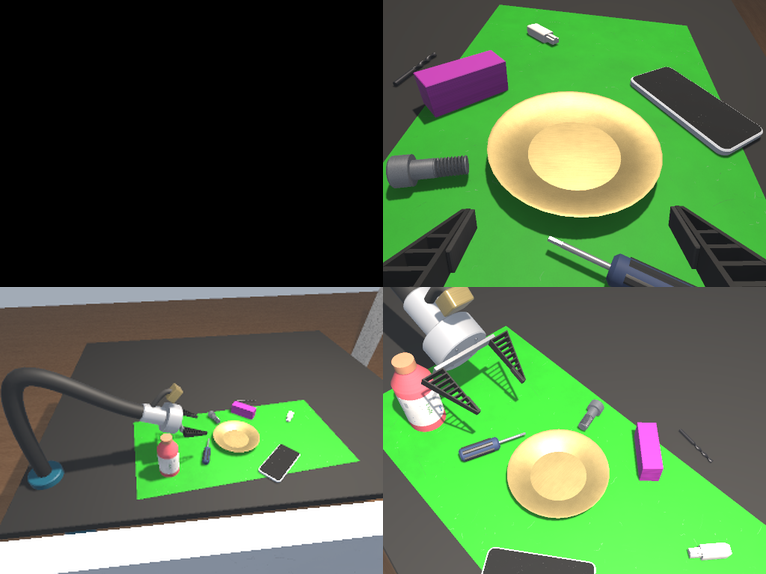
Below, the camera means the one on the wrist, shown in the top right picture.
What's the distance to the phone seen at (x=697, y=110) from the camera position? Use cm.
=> ~31.6cm
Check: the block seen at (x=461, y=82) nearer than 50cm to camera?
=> yes
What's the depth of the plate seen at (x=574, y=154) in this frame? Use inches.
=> ~10.3in
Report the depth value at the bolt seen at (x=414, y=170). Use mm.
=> ~219mm
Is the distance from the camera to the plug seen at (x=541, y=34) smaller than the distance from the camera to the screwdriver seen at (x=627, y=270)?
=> no
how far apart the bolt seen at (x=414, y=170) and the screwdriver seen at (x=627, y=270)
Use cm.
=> ~16.6cm
